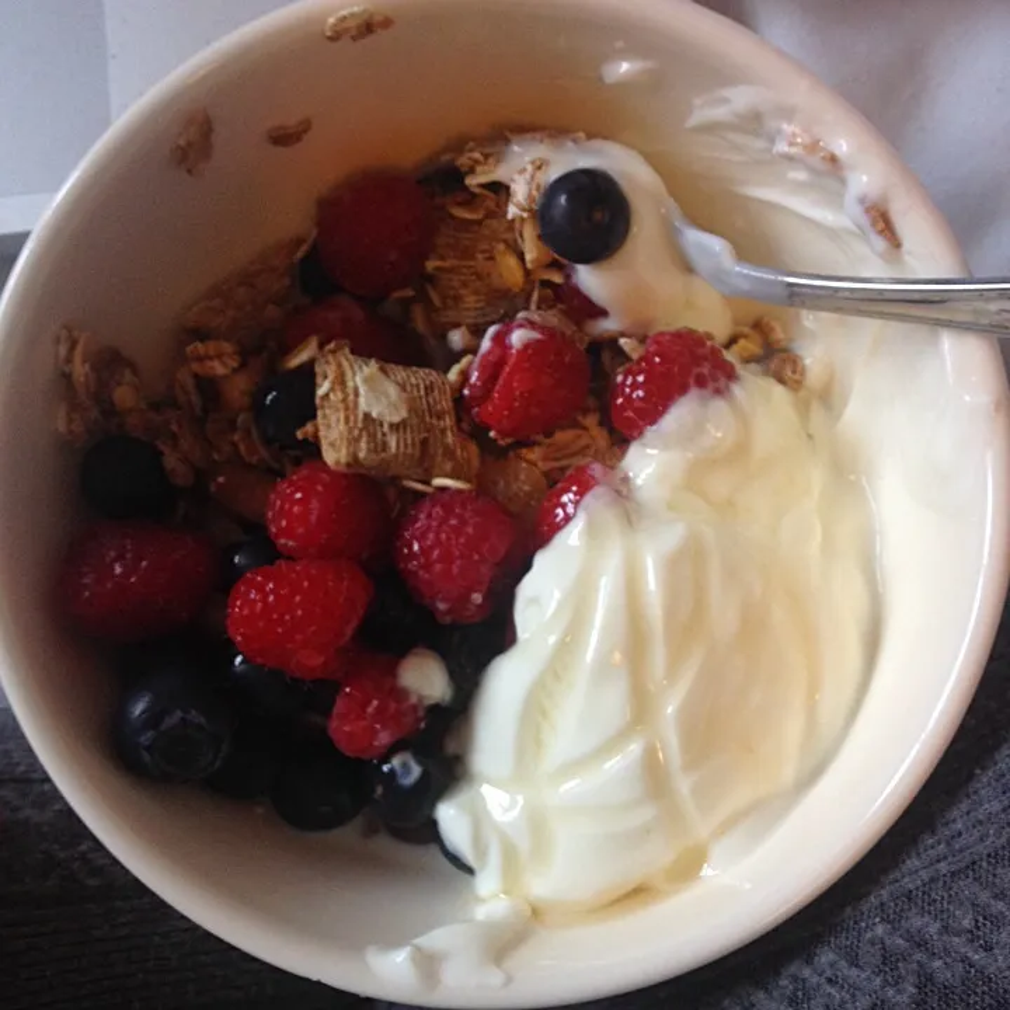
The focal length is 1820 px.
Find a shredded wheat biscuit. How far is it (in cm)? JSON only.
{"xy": [382, 436], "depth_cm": 26.9}
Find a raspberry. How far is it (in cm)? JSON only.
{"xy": [136, 580], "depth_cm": 26.1}
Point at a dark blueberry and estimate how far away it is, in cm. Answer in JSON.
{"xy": [171, 727], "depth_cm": 25.6}
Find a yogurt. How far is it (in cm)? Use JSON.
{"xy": [674, 655], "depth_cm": 25.8}
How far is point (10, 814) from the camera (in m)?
0.302
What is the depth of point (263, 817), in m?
0.277
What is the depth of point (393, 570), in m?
0.277
